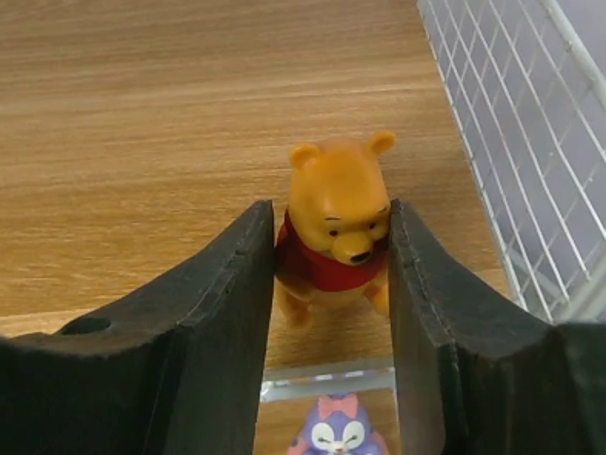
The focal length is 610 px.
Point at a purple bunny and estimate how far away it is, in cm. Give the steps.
Location: (337, 429)
Endpoints: (304, 452), (377, 445)
Size in pixels = √((377 − 304)² + (452 − 445)²) = 73 px
True size ≈ 4.1 cm
Depth = focal length × true size ÷ size in pixels = 610 × 4.1 ÷ 73 = 34.3 cm
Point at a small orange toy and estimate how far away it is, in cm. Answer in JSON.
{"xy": [331, 249], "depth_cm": 13.1}
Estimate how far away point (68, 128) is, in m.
0.20
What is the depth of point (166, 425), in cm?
5.5
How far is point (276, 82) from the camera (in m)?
0.22
